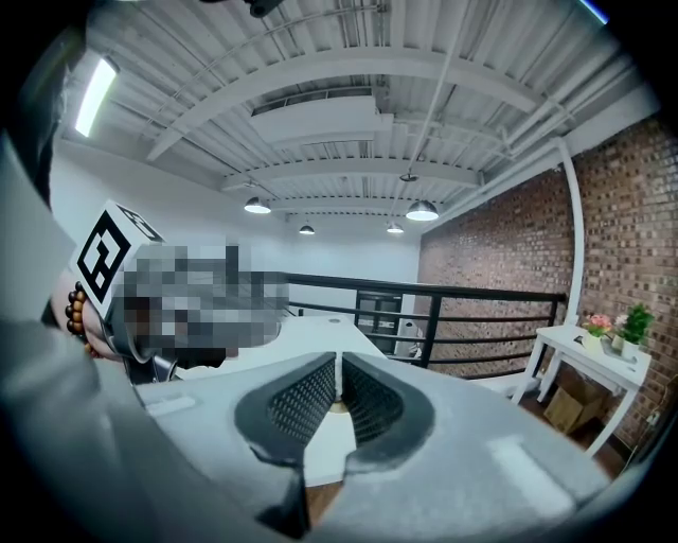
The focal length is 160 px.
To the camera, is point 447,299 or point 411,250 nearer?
point 447,299

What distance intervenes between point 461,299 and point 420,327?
2.758m

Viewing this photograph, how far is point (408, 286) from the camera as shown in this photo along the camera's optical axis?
1039 mm

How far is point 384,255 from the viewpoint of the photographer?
5.930m

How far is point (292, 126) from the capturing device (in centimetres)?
151.1

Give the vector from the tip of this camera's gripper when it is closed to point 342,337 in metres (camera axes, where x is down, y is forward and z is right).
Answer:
(0.257, 0.604, 0.016)

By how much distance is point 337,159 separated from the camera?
8.657ft

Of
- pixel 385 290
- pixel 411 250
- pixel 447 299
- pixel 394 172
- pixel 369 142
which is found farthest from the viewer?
pixel 411 250

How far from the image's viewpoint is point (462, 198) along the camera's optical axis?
113.98 inches

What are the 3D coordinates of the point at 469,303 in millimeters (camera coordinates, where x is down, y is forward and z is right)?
(647, 2618, 2522)

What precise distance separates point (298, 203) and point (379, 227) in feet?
10.035

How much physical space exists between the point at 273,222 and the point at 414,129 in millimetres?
5168

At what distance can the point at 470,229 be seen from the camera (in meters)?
2.761

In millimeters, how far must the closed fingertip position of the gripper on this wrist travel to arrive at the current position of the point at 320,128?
2314

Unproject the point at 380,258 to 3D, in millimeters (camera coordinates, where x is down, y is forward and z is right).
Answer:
(-473, 5951, 1510)

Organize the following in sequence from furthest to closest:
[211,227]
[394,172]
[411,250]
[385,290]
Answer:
[411,250]
[211,227]
[394,172]
[385,290]

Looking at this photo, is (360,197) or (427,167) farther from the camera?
(360,197)

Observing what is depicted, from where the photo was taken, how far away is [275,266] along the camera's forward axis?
18.930 ft

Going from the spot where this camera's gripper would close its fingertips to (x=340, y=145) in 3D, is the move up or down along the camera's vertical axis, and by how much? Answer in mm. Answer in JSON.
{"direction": "up", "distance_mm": 2123}

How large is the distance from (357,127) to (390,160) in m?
1.230

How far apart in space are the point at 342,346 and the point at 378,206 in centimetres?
438.9

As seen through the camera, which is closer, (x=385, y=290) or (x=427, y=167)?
(x=385, y=290)

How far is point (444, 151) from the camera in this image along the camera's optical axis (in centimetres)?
199.5

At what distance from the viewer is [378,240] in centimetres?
589.6

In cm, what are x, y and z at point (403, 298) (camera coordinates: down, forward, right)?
(116.2, 641.7, 260.1)

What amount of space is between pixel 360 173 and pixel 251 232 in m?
3.592

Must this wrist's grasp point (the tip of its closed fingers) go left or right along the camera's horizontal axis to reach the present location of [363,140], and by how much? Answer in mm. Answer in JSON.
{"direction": "right", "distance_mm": 306}
